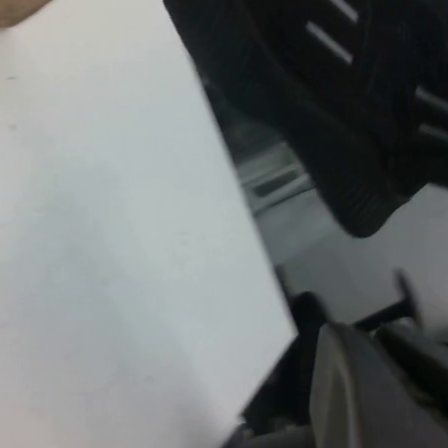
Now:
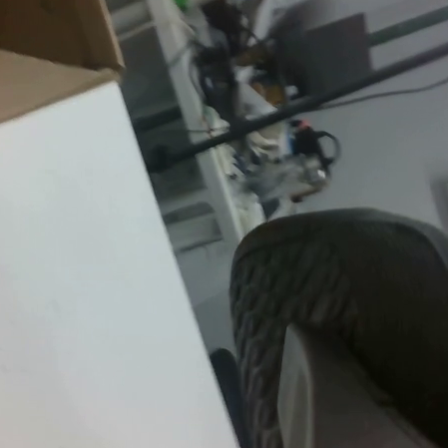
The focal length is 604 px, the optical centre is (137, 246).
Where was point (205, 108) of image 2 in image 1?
hidden
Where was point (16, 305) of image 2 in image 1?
[73, 164]
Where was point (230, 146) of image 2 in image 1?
hidden
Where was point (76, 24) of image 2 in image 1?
out of view
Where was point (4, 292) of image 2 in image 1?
[61, 152]
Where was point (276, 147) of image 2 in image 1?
hidden
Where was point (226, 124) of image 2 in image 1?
hidden
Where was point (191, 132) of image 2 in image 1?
hidden
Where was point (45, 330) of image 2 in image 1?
[103, 189]
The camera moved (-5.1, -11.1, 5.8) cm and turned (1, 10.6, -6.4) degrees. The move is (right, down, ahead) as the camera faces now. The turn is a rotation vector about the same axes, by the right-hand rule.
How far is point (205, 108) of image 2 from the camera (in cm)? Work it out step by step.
Same point in image 1: hidden, so can't triangulate
Depth ≈ 128.9 cm
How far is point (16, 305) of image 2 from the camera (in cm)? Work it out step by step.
Same point in image 1: (73, 164)
Lens distortion: small
Without the rotation = (73, 164) rotated by (-1, -10.6, 6.4) degrees = (-34, 159)
Parallax in y = 159 - 305 = -146 px
Pixels from centre = 159 - 246 = -87 px
Depth = (focal length × move down - pixels from centre × move ahead) / parallax = (604 × (-11.1) - (-87) × 5.8) / (-146) = (-6704.4 - (-504.6)) / (-146) = -6199.8 / (-146) = 42.5 cm
